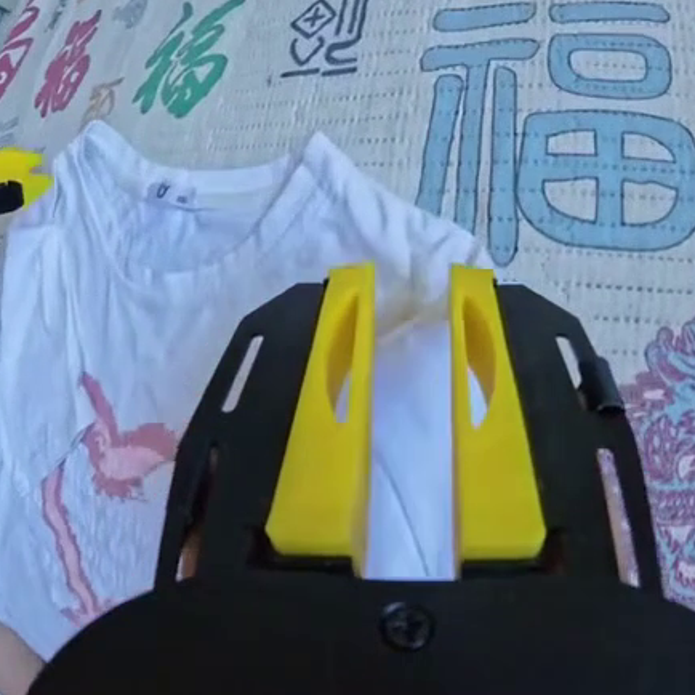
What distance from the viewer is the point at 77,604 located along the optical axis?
1.094ft

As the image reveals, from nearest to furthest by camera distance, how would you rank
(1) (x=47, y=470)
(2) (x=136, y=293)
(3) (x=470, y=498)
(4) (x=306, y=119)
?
(3) (x=470, y=498) → (4) (x=306, y=119) → (2) (x=136, y=293) → (1) (x=47, y=470)

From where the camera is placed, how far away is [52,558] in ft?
1.14

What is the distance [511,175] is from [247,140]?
0.15 metres

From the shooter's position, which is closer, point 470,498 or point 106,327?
point 470,498

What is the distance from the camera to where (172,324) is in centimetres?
25.8

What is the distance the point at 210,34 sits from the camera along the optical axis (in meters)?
0.26

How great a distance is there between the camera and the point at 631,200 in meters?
0.15

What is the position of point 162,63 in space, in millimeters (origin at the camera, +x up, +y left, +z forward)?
(207, 148, 286)

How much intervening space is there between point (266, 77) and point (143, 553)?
0.31m

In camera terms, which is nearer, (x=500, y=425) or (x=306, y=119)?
(x=500, y=425)

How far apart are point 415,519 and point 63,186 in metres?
0.37

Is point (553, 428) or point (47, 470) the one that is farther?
point (47, 470)

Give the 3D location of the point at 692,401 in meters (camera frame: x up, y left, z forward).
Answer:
(-0.026, -0.132, 0.143)

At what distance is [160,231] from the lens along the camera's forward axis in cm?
26.5

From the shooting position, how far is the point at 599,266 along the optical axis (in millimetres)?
159

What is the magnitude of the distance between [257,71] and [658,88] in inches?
8.82

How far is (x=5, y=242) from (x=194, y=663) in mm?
506

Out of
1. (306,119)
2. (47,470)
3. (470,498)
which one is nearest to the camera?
(470,498)

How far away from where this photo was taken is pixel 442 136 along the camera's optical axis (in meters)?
0.19

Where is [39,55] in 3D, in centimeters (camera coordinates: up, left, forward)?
(34.6, 41.0, 42.7)

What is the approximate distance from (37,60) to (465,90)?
0.57 meters

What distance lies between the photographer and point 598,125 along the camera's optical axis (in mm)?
157
